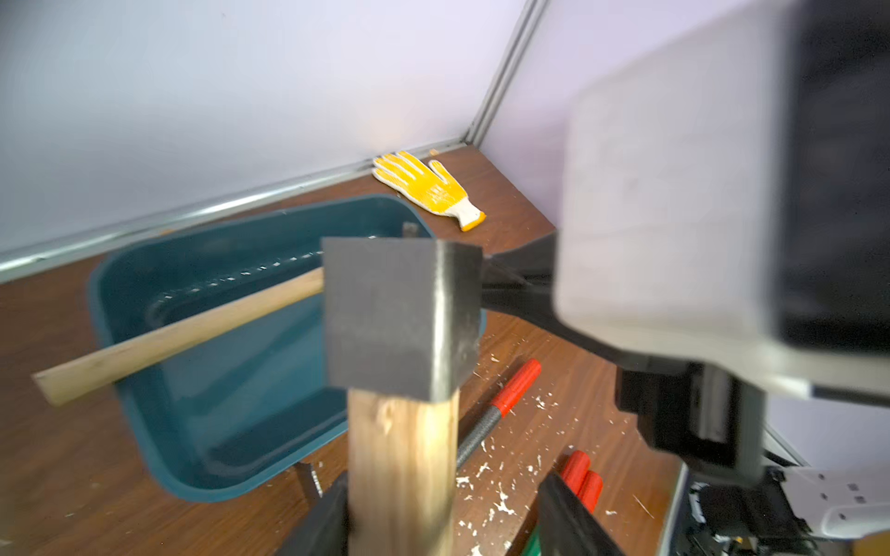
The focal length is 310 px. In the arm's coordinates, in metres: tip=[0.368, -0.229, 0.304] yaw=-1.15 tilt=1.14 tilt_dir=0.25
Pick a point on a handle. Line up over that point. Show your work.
Handle: at (524, 379)
Going straight down, the gripper lands at: (346, 530)
Error right in the image: about 0.213 m
Error up in the image: about 0.168 m
Image right, in the arm's axes = (cos(yaw), sin(yaw)) = (cos(-1.15), sin(-1.15)) = (0.408, -0.913)
Image up, in the arm's axes = (-sin(yaw), cos(yaw)) = (0.913, 0.408)
Move = error right * image right + error up * image up = 0.213 * (0.408, -0.913) + 0.168 * (0.913, 0.408) = (0.240, -0.126) m
New position = tip + move = (0.368, -0.229) + (0.240, -0.126) = (0.608, -0.355) m
Length of the move = sqrt(0.240^2 + (-0.126)^2) = 0.271 m
Already lined up (within 0.02 m)? 0.271 >= 0.02, so no
